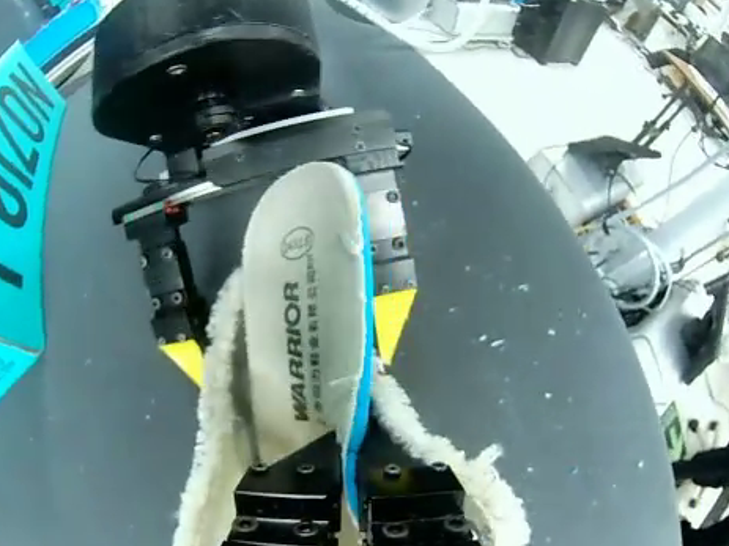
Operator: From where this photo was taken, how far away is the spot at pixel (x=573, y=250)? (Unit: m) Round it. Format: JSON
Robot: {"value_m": 0.20}
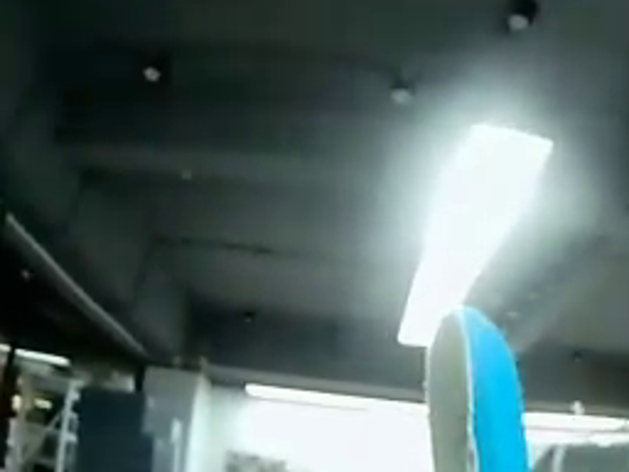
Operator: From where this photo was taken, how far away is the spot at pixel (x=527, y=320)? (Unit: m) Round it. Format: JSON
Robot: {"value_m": 4.17}
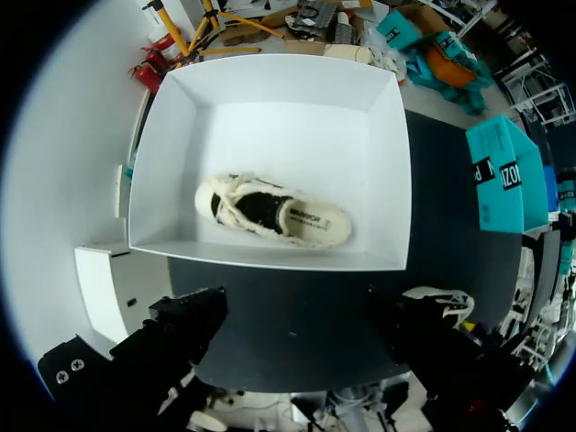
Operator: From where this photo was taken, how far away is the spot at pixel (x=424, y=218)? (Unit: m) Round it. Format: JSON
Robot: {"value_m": 0.34}
